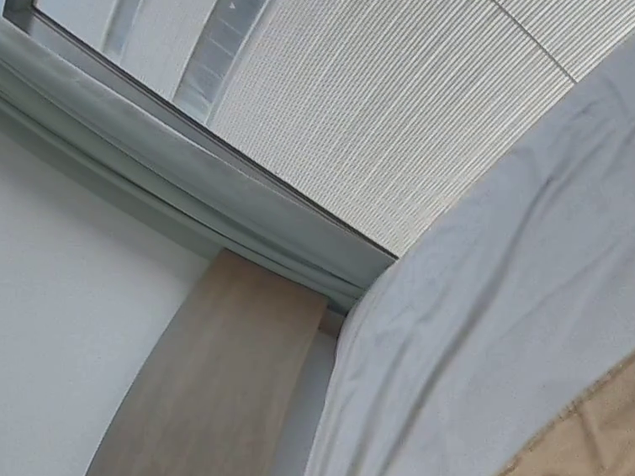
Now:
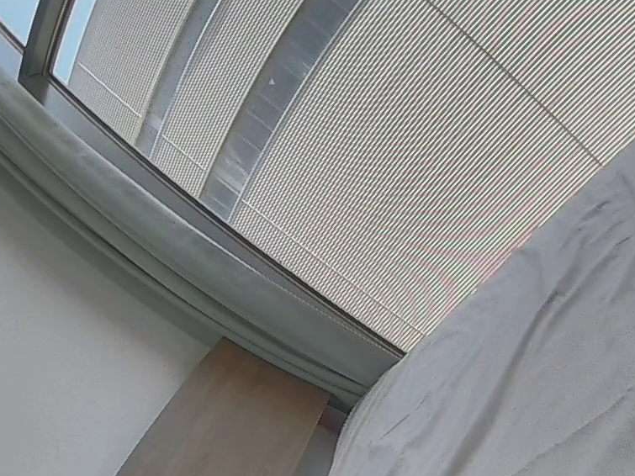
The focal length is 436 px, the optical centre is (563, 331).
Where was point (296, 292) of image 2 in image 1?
[294, 200]
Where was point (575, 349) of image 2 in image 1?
[572, 217]
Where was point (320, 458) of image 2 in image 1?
[321, 360]
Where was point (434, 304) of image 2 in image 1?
[420, 211]
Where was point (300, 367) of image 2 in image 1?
[300, 273]
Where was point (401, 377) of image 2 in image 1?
[400, 274]
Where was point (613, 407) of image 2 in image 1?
[607, 251]
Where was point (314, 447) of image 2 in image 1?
[316, 350]
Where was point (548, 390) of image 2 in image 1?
[550, 250]
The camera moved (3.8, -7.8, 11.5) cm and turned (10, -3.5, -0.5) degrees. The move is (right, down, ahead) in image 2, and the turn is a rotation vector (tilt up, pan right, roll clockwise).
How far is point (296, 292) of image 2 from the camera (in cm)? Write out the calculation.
In image 1: (294, 200)
Lens distortion: too large to triangulate
Depth by eye ≈ 114.2 cm
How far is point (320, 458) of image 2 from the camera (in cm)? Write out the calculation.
In image 1: (321, 360)
Lens distortion: too large to triangulate
Depth by eye ≈ 116.5 cm
